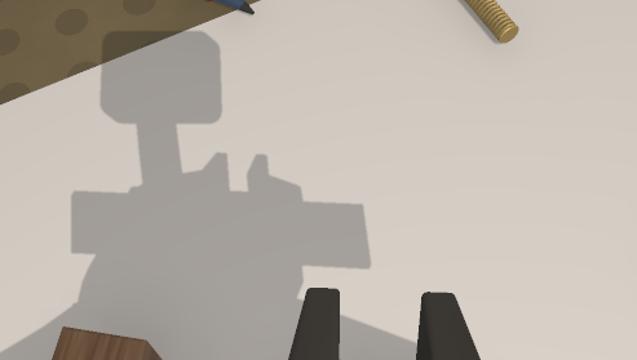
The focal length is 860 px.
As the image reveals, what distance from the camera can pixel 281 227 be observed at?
1.091 feet

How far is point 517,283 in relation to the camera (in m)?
0.314

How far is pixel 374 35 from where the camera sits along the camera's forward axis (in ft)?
1.227

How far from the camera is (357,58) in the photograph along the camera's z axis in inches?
14.51

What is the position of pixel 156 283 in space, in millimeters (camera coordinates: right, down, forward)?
(-61, 39, 325)

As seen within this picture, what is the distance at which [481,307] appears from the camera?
311 millimetres

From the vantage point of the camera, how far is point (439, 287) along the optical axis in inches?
12.44

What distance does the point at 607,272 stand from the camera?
12.36 inches

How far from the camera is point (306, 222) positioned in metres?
0.333

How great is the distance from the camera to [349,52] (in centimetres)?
37.1
